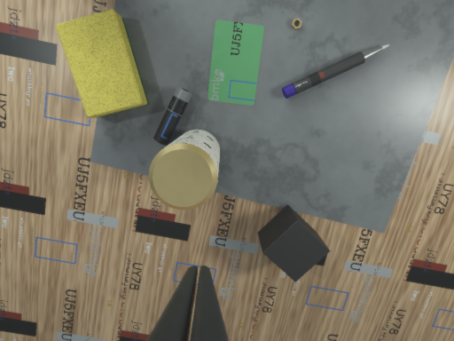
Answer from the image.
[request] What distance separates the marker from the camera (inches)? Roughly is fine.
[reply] The marker appears at a camera distance of 13 in.
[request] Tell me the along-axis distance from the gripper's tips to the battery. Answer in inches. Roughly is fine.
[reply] In the gripper's forward direction, the gap from the tips to the battery measures 9 in.
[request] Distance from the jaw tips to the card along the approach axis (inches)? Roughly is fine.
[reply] The forward offset of the card from the gripper's fingertips along the gripper's pointing direction is 10 in.
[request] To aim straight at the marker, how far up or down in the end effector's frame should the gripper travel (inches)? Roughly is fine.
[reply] In the tool frame, the marker's up/down displacement from the approach line is 4 in up.
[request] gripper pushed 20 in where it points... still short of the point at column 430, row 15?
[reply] no
